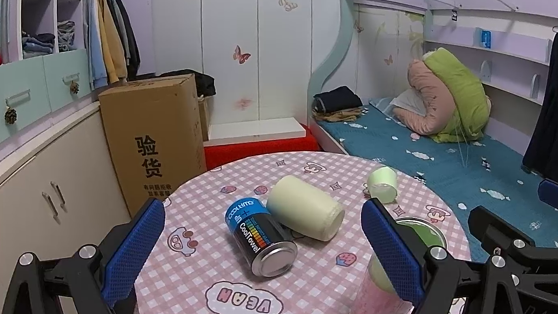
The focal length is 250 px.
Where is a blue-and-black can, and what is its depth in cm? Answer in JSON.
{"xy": [270, 252], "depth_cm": 26.9}
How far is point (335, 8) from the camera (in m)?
1.657
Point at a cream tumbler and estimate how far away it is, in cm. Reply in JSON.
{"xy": [297, 204], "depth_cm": 34.6}
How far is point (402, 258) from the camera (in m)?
0.066
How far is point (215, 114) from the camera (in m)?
1.813
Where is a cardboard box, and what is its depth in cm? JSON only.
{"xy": [151, 120], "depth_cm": 103.4}
